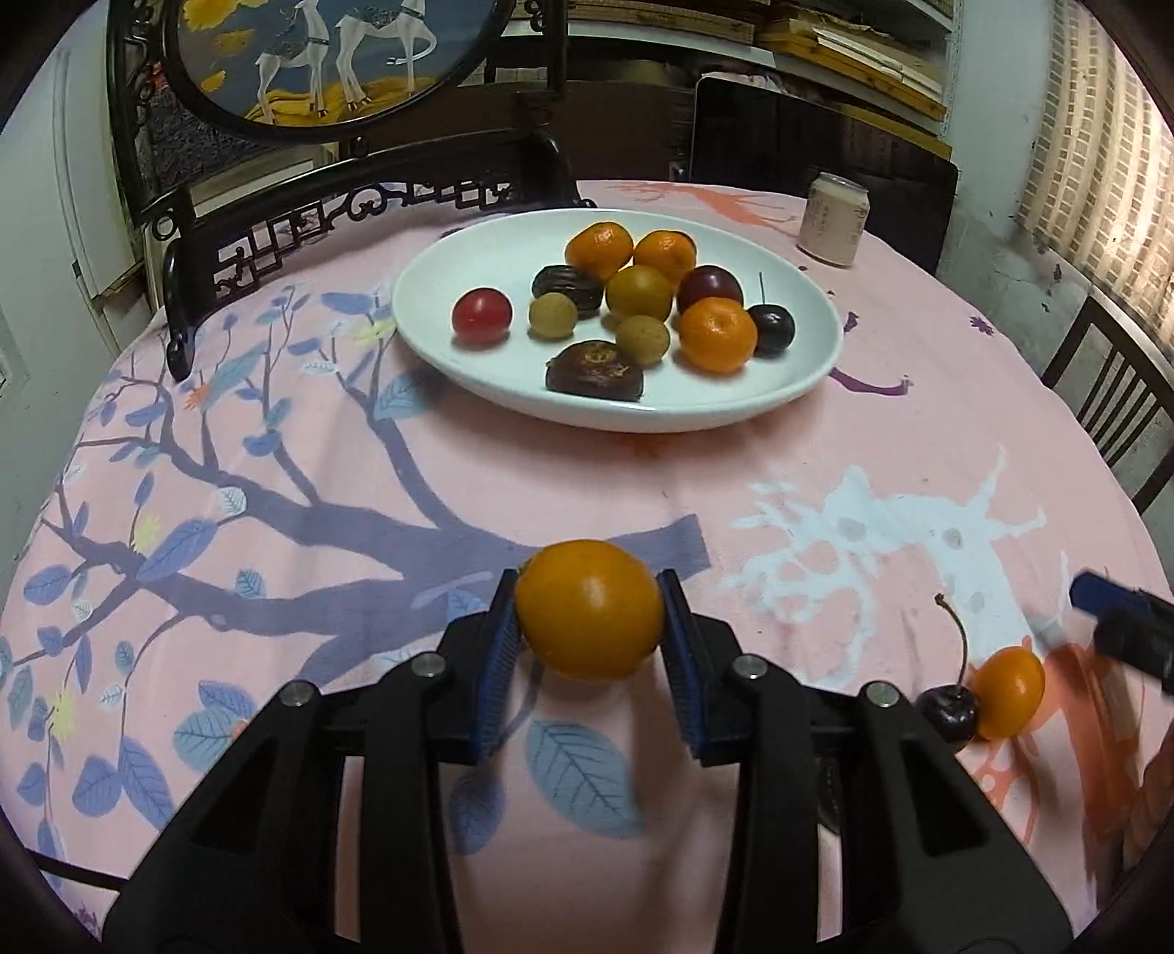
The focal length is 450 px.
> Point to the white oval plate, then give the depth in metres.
x=734, y=408, 0.157 m
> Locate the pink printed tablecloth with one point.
x=367, y=478
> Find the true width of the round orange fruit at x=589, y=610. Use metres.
Approx. 0.035 m.
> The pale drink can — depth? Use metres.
Approx. 0.343 m.
